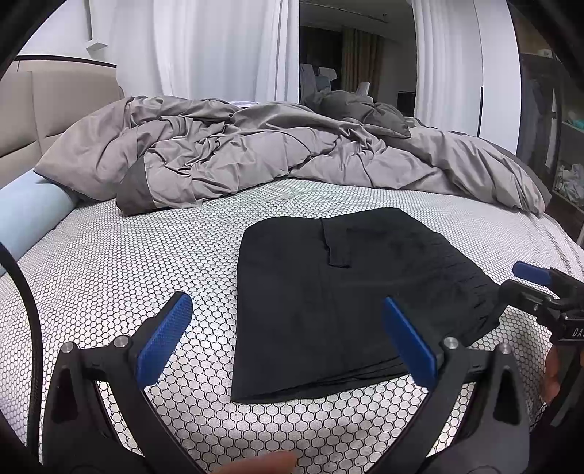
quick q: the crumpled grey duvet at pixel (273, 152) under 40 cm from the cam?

no

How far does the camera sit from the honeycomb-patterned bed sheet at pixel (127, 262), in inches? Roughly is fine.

12 in

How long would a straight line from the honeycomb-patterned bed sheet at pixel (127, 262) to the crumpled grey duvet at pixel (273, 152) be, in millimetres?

535 mm

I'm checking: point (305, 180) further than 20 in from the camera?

yes

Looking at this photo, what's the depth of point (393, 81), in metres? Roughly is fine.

3.30 m

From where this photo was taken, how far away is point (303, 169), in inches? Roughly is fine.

28 in

